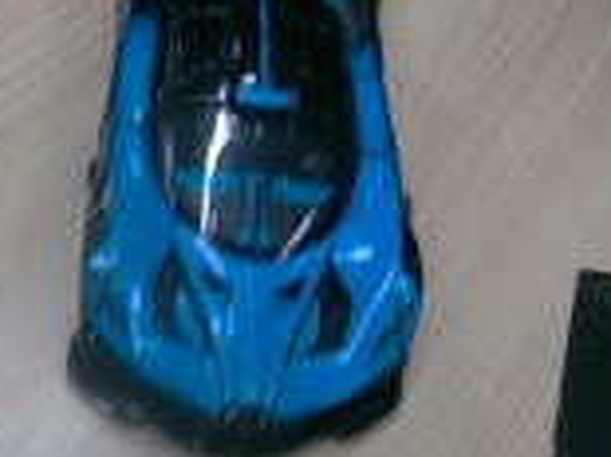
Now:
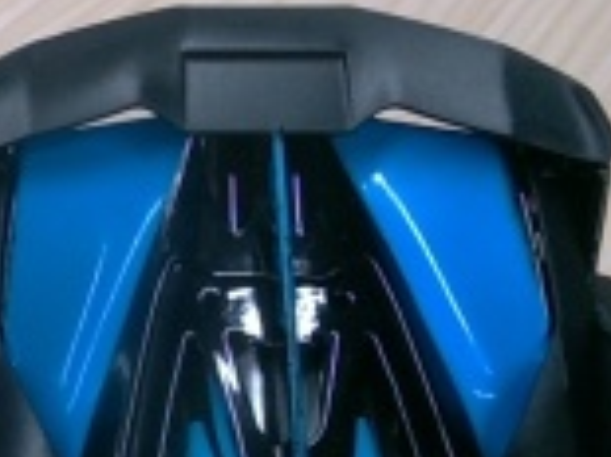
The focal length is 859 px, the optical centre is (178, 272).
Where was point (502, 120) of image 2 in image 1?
moved
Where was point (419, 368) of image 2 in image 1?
moved
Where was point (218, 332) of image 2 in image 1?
moved
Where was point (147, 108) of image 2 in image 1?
moved
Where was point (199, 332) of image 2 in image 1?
moved
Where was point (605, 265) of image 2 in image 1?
out of view
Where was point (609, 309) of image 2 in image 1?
on the gripper
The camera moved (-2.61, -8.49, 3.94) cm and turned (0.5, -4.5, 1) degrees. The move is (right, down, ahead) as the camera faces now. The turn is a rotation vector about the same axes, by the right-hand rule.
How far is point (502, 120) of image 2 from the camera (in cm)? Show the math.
In image 1: it moved, so can't triangulate
Depth by eye ≈ 8.1 cm
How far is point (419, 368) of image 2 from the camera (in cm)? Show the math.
In image 1: it moved, so can't triangulate
Depth by eye ≈ 7.4 cm
